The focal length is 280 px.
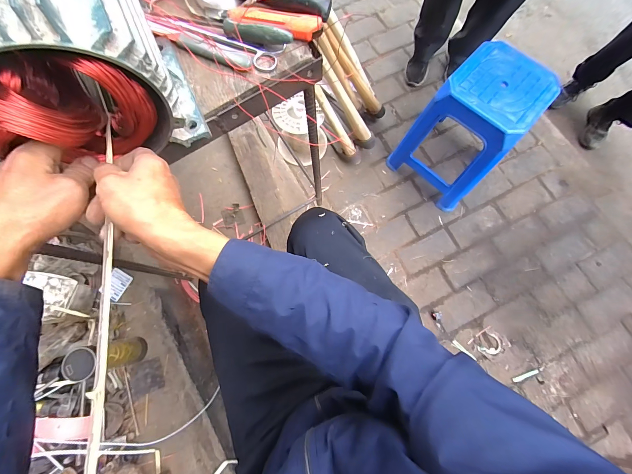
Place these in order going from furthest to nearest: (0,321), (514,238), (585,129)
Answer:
(585,129)
(514,238)
(0,321)

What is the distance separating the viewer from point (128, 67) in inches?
9.43

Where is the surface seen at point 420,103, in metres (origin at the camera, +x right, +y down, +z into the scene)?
(0.516, -0.664, 1.370)

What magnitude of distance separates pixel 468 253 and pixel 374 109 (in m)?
0.75

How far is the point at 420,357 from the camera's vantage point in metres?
0.23

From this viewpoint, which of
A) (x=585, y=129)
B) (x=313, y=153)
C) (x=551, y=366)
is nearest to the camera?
(x=313, y=153)

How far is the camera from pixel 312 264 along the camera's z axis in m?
0.28

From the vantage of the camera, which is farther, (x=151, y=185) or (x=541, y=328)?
(x=541, y=328)

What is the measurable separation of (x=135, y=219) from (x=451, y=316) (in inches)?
44.80

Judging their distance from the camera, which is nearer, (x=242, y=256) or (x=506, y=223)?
(x=242, y=256)

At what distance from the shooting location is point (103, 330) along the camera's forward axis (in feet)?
0.73

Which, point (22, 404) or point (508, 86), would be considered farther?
point (508, 86)

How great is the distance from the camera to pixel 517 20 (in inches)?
78.72

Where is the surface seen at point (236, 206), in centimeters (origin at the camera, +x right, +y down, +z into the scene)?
(-28.3, -11.1, 98.9)

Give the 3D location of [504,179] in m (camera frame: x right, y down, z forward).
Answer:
(0.873, -0.267, 1.278)

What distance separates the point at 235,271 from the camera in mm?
247

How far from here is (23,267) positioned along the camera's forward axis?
23.6cm

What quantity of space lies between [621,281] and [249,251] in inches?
61.44

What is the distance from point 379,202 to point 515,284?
2.081ft

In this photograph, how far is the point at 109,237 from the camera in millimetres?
262

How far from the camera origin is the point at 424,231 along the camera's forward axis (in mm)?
1176

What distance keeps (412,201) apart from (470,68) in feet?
1.68

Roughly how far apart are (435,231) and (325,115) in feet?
2.17
